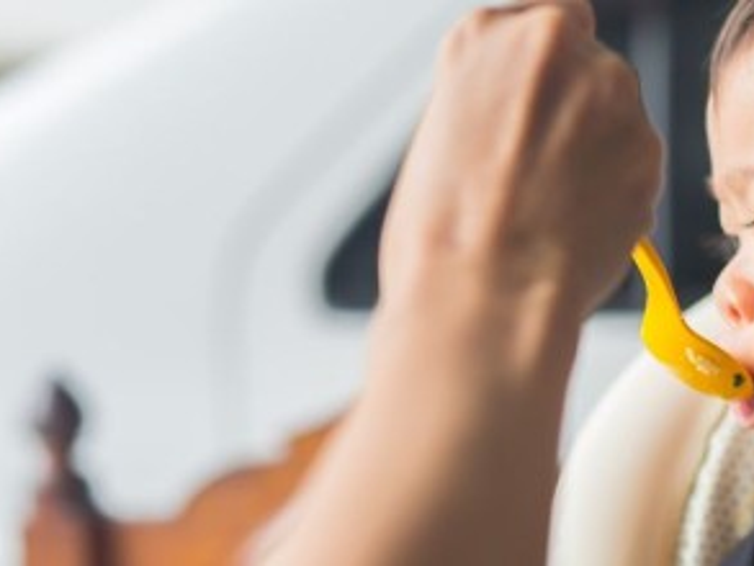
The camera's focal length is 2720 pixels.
point-to-point distance the yellow spoon at [683, 338]–the point at [405, 310]	19.3 cm
camera-to-point at [405, 310] distance	60.1 cm
the point at [490, 122] → the point at [546, 39] length	2.3 cm
the point at [546, 39] camera depth	61.2 cm
the yellow spoon at [683, 338] range from camera	78.5 cm
